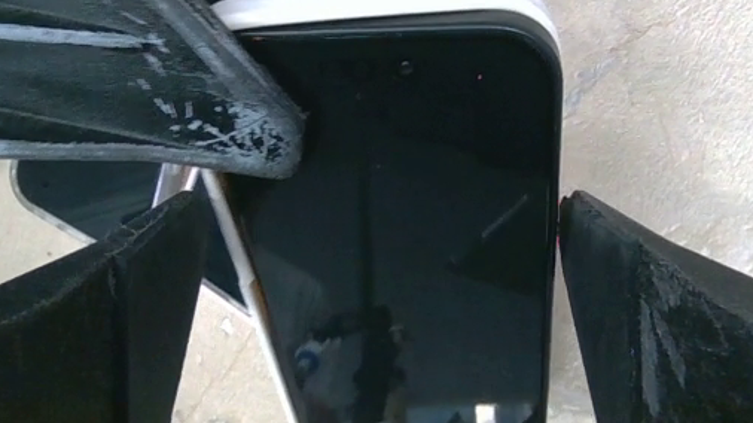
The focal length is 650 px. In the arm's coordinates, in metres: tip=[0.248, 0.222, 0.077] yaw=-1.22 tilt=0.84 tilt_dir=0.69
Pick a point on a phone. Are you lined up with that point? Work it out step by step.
Phone: pixel (389, 246)
Spot straight below the gripper: (383, 204)
Gap right in the picture ~ 0.005 m
Gap up in the picture ~ -0.008 m
Picture right, in the arm's axes = (cos(yaw), sin(yaw)) = (cos(-1.22), sin(-1.22)) = (0.344, -0.939)
Picture up, in the arm's axes = (-sin(yaw), cos(yaw)) = (0.939, 0.344)
Move = gap right * picture right + gap up * picture up = 0.005 * (0.344, -0.939) + (-0.008) * (0.939, 0.344) = (-0.006, -0.007) m
Goal = tip + move = (0.248, 0.222) + (-0.006, -0.007) = (0.242, 0.215) m
Distance to move = sqrt((-0.006)**2 + (-0.007)**2) = 0.009 m
Lined up (within 0.02 m)? 0.009 < 0.02, so yes
